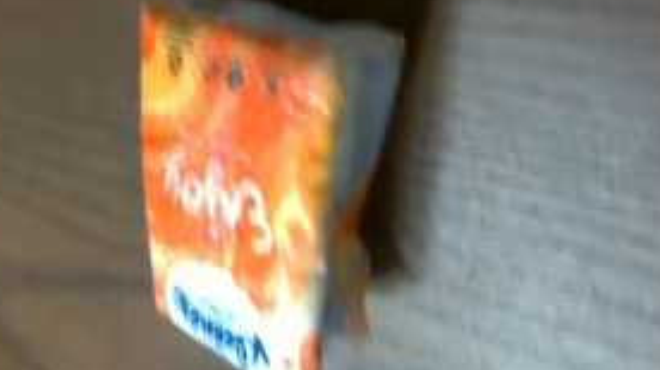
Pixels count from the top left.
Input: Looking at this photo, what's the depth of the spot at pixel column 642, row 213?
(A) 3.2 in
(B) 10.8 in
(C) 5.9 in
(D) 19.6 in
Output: C
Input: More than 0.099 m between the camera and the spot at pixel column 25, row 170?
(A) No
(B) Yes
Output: B
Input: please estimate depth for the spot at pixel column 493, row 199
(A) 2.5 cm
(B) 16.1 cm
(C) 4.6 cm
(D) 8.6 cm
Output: B
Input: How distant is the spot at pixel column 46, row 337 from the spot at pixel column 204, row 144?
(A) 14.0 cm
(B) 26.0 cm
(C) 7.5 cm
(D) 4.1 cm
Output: A
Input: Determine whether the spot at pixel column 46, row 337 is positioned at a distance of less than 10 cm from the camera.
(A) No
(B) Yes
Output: A
